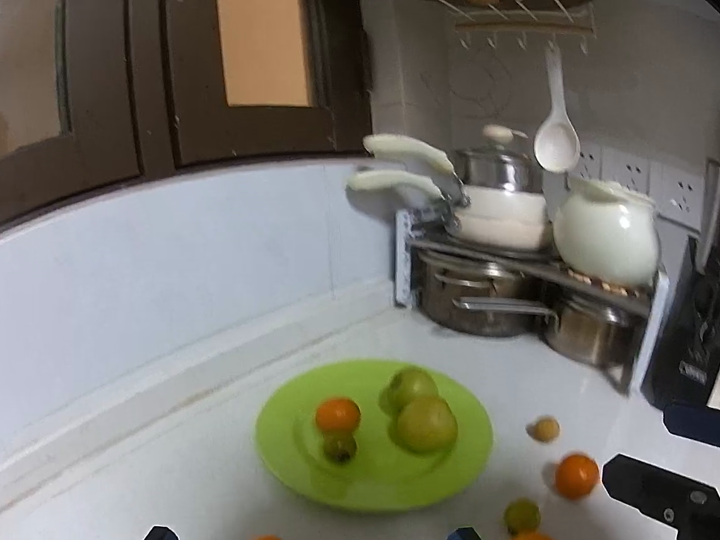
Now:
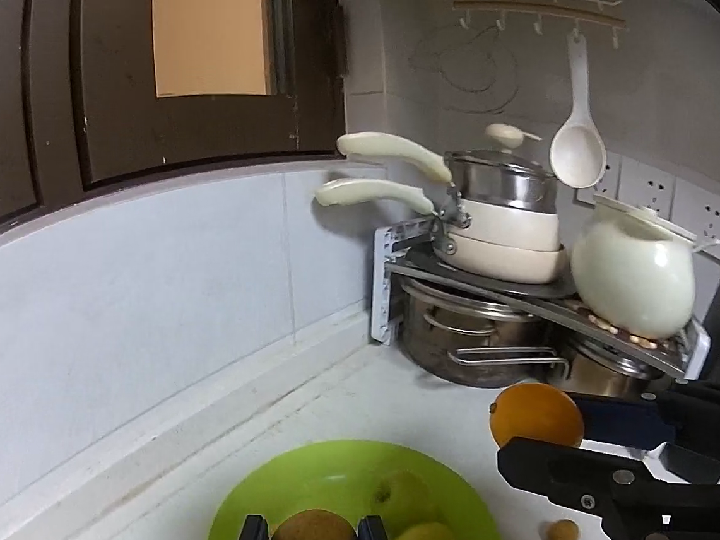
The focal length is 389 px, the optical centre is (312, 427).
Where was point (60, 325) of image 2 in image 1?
[159, 257]
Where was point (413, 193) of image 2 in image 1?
[424, 181]
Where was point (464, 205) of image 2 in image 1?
[465, 190]
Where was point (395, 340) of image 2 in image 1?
[417, 306]
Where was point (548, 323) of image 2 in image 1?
[539, 282]
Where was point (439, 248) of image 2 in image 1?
[448, 226]
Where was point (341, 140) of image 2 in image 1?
[366, 140]
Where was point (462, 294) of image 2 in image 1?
[467, 259]
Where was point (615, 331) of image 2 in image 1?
[589, 281]
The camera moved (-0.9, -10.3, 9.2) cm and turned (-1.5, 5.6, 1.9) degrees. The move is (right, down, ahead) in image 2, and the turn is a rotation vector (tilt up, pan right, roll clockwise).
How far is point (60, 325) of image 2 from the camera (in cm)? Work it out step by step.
Match in image 1: (159, 257)
Lens distortion: too large to triangulate
Estimated depth ≈ 24.0 cm
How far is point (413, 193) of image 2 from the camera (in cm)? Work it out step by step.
Match in image 1: (424, 181)
Lens distortion: too large to triangulate
Estimated depth ≈ 35.2 cm
